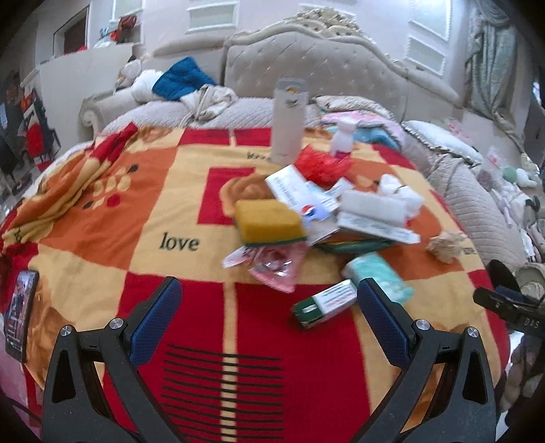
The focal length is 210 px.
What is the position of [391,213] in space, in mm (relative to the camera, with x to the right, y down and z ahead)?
(152, -12, 233)

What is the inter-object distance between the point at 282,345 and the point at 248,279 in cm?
8.2

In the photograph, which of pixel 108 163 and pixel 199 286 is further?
pixel 108 163

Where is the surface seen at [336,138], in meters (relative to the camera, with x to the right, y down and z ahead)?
(0.137, -0.173, 0.393)

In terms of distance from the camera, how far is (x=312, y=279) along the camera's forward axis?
0.231 meters

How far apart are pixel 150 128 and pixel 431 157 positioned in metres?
1.555

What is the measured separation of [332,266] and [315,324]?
8.2 centimetres

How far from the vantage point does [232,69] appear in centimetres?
128.5

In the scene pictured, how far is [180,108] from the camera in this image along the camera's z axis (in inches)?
43.89

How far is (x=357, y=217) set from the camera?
0.814 feet

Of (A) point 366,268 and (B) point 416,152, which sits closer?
(A) point 366,268

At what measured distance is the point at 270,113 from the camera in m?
1.018

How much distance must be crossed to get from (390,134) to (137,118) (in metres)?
1.475

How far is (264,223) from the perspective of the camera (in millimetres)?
202

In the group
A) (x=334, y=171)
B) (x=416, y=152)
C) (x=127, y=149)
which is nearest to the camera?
(x=334, y=171)

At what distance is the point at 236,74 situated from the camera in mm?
1300

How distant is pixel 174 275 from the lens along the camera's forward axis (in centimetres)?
22.1

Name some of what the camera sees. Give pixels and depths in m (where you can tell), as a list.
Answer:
- crumpled beige paper ball (444,244): 0.239 m
- phone (20,314)
- yellow sponge (269,222): 0.204 m
- teal tissue pack (378,277)
- pink wrapper (278,263): 0.208 m
- tall white bottle (289,119): 0.345 m
